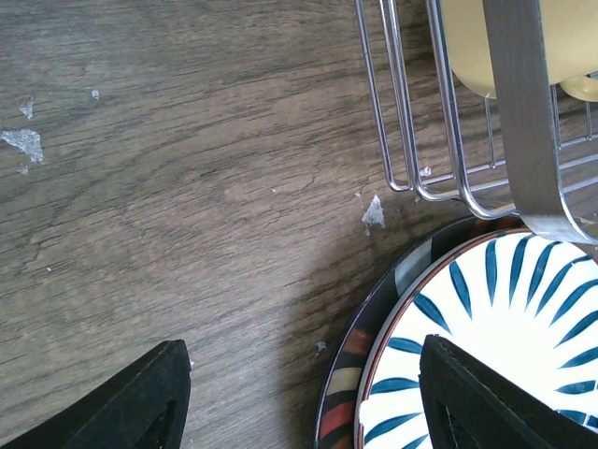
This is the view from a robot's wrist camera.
### Looking at a transparency of this image from the side where it reads correctly, is the yellow mug located at (570, 21) to the left or right?
right

### A puck slides from the yellow mug located at (570, 21) horizontally toward the left border of the image. Will it go over the image's central vertical line?
yes

### Turning the picture 90 degrees anticlockwise into portrait, which half would hold the rack located at (547, 187), the top or bottom?
top

